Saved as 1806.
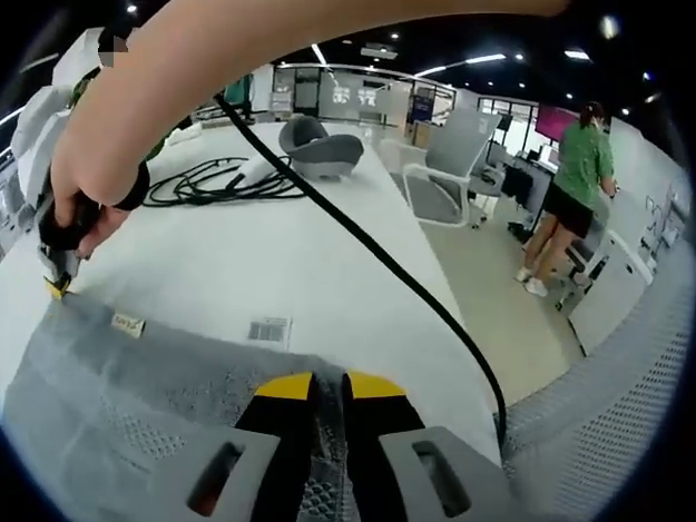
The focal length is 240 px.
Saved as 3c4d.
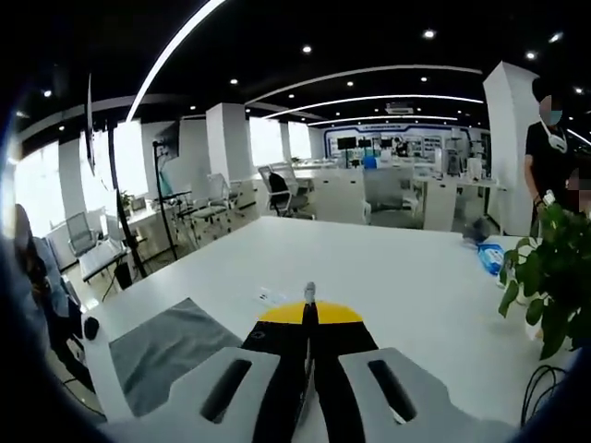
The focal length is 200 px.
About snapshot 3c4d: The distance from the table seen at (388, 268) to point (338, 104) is 585.7 cm.
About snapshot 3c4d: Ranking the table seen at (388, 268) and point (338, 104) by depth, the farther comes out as point (338, 104).
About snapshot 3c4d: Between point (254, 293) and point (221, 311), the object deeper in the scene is point (254, 293).
